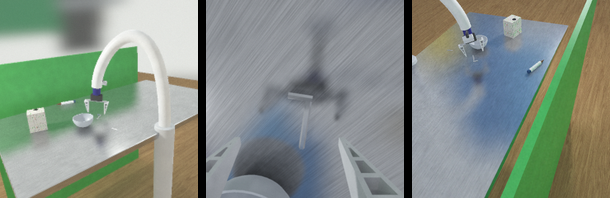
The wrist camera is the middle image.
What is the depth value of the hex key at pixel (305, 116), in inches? 6.8 inches.
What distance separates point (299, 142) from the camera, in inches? 7.4 inches.
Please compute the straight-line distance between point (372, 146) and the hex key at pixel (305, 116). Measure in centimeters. 7.8 centimeters.
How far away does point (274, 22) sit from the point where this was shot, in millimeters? 150 millimeters.
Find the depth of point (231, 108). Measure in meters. 0.183 meters.
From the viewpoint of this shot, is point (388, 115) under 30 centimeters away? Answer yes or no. Yes.
